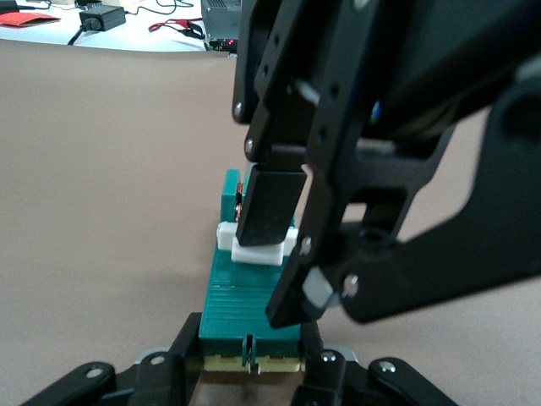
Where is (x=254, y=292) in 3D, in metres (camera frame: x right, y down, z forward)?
(-0.009, 0.038, 0.147)

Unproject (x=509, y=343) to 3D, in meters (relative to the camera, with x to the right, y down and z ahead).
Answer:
(0.124, 0.072, 0.170)

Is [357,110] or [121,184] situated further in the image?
[121,184]

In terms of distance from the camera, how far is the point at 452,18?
0.200 ft

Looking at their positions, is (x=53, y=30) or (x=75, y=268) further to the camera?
(x=53, y=30)

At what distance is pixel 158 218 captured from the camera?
22.5 centimetres

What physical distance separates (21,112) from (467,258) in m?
0.417

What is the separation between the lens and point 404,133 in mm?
80

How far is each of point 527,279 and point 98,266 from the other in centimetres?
20.0

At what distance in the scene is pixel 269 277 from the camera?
6.09 inches

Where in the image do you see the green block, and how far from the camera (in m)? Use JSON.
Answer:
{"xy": [240, 295], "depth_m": 0.146}

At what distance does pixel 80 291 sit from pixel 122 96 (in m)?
0.284

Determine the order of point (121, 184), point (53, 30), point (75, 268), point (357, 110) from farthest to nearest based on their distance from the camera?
point (53, 30) > point (121, 184) > point (75, 268) > point (357, 110)

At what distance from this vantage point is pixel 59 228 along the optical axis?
21.1 cm

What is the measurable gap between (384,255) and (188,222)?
0.557ft

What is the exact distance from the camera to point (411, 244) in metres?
0.071

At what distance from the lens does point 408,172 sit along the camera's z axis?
93 millimetres

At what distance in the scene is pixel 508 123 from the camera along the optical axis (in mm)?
54
